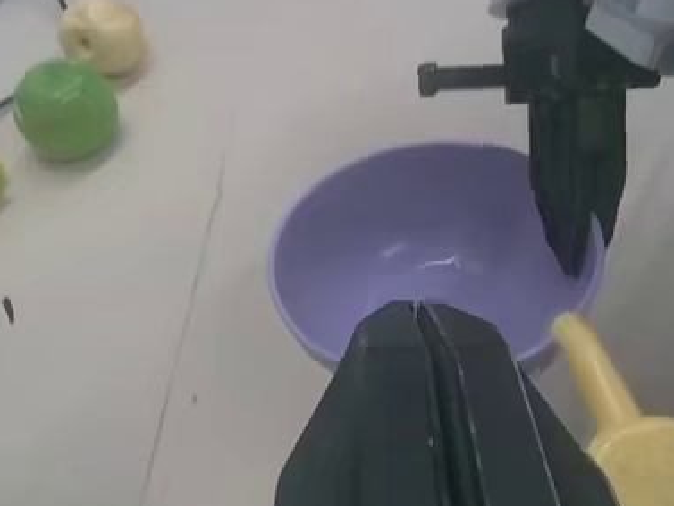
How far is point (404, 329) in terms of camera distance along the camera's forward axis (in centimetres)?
8.1

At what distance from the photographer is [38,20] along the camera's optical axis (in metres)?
0.685

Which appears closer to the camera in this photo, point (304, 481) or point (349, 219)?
point (304, 481)

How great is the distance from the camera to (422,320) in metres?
0.083

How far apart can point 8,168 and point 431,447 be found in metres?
0.540

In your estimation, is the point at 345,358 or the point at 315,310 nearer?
the point at 345,358

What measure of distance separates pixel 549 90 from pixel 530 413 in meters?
0.216

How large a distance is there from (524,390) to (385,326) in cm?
1.9

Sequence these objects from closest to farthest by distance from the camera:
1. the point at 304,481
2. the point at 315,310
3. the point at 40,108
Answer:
the point at 304,481 → the point at 315,310 → the point at 40,108

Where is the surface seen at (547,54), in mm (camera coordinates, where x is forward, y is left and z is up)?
(252, -75, 71)

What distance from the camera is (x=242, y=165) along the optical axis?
0.498m

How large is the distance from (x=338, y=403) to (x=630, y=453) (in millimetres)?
82

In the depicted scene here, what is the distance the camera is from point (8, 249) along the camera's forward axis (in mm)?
478

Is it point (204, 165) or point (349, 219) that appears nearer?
point (349, 219)

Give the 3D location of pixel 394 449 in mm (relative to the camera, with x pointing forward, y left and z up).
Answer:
(63, -5, -18)

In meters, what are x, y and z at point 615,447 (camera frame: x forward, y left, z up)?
(0.130, -0.052, -0.037)

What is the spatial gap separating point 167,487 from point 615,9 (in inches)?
11.37

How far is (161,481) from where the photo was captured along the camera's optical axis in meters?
0.351

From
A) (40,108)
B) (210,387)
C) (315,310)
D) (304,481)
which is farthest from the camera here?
(40,108)

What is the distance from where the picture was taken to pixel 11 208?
19.82 inches

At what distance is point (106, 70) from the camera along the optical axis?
1.926ft

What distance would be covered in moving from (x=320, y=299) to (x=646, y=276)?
7.60 inches

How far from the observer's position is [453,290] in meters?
0.313
